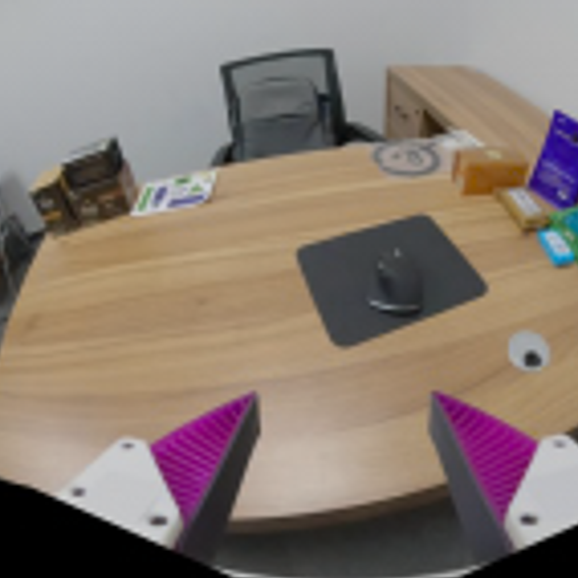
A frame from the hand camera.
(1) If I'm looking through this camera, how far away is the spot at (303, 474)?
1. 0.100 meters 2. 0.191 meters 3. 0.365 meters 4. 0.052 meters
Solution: 3
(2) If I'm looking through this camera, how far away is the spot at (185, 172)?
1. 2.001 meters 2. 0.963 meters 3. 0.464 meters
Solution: 1
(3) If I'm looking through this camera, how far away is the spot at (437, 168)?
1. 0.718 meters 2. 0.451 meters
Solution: 1
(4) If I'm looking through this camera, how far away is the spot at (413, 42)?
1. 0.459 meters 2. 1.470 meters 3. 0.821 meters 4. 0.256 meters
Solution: 2
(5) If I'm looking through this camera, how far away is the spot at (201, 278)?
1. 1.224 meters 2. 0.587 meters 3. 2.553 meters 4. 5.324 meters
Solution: 2
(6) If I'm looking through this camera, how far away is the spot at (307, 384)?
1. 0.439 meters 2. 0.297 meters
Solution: 1
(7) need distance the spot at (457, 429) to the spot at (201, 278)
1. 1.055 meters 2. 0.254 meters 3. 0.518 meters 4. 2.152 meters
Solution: 3
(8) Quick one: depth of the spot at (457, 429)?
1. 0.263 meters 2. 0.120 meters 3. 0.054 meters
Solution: 2
